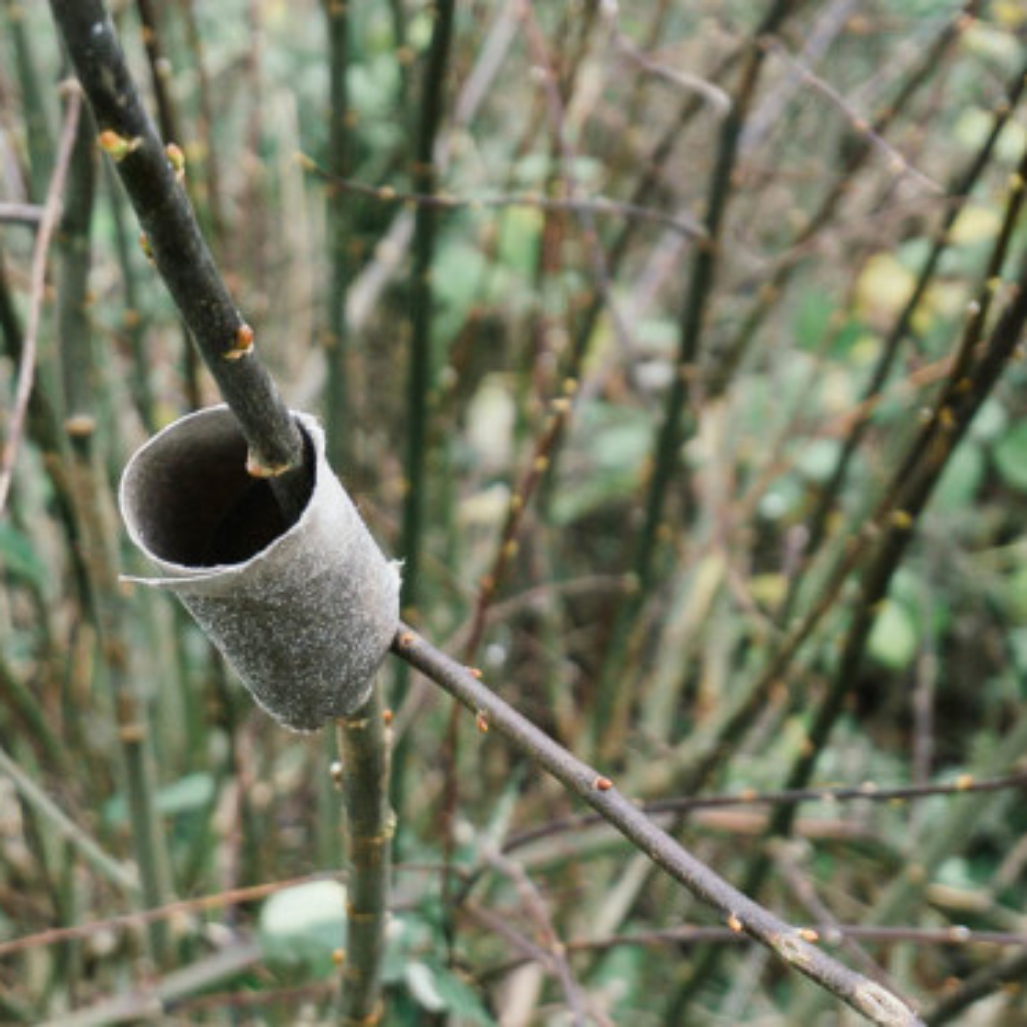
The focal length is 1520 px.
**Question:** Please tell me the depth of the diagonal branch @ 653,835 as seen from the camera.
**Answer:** That's 13.6 in.

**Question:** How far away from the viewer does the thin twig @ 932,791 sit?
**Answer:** I'd say 18.7 in.

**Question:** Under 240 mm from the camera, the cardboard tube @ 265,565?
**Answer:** No.

